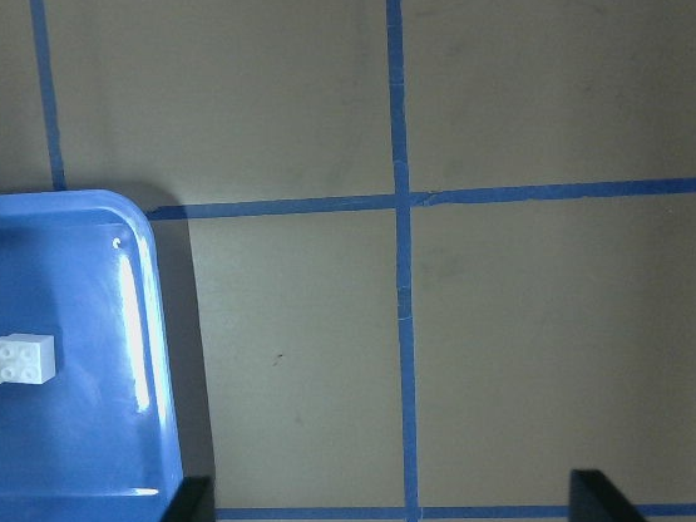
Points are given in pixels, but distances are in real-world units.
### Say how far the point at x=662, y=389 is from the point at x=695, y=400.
About 25 millimeters.

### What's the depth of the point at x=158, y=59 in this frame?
About 403 millimeters.

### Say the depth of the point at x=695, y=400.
About 418 millimeters.

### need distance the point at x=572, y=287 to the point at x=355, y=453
About 202 millimeters.

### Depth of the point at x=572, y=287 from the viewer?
About 410 millimeters.

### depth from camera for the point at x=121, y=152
About 416 millimeters.

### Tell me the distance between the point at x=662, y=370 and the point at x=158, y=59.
About 416 millimeters.

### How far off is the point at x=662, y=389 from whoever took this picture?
About 418 millimeters.

